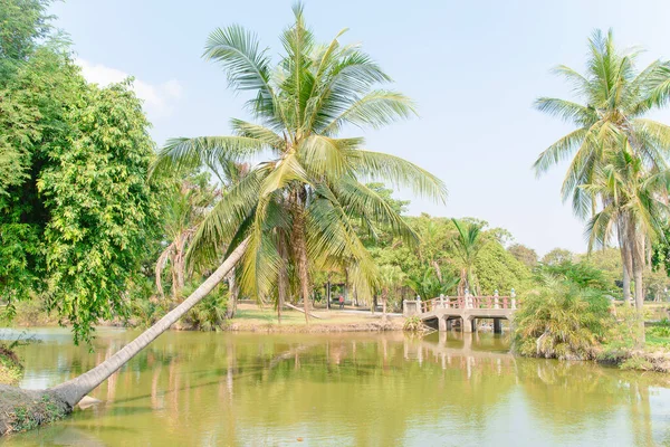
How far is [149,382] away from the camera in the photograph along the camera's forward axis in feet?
41.7

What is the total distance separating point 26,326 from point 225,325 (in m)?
10.3

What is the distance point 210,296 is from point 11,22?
19.9 meters

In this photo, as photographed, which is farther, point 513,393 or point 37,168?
point 513,393

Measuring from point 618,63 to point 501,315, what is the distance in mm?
12242

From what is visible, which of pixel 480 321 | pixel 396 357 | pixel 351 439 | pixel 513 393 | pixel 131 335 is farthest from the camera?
pixel 480 321

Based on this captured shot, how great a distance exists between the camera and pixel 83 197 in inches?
358

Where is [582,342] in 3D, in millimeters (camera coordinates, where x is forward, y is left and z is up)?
(16266, -7427, -3571)

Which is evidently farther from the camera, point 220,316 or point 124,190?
point 220,316

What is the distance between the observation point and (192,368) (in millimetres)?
15219

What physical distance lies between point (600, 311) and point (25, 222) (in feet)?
49.1

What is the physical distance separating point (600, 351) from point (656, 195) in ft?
17.0

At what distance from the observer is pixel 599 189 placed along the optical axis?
15.9 metres

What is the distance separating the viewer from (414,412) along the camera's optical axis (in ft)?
31.6

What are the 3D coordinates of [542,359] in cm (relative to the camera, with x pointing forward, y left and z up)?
(1725, -660, -432)

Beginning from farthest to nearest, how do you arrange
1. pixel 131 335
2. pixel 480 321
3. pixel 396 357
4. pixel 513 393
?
pixel 480 321
pixel 131 335
pixel 396 357
pixel 513 393

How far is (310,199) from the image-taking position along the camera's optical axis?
36.3 ft

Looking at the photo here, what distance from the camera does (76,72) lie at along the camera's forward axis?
1089cm

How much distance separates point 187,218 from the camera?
28.7 metres

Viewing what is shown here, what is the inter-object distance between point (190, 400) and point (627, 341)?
1192cm

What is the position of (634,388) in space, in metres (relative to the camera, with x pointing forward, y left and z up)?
(12.13, -6.72, -3.69)

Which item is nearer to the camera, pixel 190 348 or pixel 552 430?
pixel 552 430

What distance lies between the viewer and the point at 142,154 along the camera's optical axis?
10.2m
